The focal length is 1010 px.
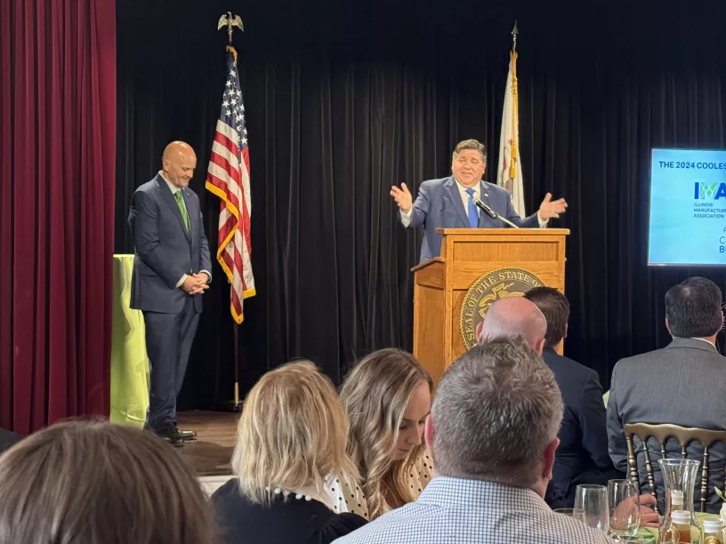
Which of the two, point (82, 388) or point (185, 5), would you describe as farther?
point (185, 5)

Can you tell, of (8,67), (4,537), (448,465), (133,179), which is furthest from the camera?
(133,179)

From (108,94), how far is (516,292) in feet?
8.07

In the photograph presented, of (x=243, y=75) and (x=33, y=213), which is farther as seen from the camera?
(x=243, y=75)

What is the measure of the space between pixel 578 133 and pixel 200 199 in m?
3.06

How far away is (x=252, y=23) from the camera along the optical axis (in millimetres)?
7314

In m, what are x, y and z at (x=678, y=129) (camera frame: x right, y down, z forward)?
(2.54, -1.15, 8.19)

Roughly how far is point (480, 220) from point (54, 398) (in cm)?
262

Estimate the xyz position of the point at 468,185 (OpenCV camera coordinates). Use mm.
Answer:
(622, -512, 5971)

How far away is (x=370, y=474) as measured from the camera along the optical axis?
2.38m

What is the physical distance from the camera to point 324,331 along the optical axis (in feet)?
25.0

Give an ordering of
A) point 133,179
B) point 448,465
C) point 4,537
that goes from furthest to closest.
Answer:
point 133,179 → point 448,465 → point 4,537

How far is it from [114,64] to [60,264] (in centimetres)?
114

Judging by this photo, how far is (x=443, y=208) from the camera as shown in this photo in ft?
19.6

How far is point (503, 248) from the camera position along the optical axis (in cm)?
504

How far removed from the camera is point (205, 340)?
7350 millimetres

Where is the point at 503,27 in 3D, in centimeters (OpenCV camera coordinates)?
(108, -189, 781)

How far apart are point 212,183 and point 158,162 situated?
1.95 feet

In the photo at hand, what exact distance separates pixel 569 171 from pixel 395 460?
237 inches

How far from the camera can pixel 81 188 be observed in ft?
18.0

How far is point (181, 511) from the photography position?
90cm

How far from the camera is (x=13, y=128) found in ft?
17.5

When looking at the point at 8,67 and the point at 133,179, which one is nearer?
the point at 8,67
